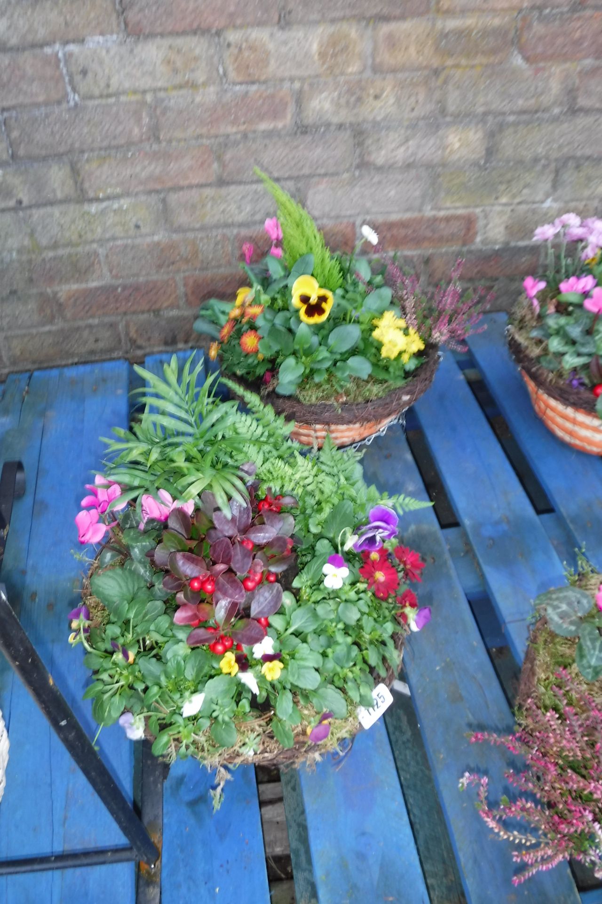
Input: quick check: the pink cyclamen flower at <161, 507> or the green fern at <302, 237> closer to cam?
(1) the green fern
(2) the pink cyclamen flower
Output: (2)
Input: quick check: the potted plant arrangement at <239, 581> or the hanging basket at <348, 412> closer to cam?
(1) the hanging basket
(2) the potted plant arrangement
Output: (2)
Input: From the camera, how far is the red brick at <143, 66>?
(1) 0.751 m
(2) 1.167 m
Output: (2)
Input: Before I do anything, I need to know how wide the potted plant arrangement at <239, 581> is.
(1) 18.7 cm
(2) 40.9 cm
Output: (2)
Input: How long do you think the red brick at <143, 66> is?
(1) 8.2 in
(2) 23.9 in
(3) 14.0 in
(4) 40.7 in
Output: (1)
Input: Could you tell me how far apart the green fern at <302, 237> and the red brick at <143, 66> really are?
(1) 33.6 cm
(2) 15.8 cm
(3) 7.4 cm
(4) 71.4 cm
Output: (1)
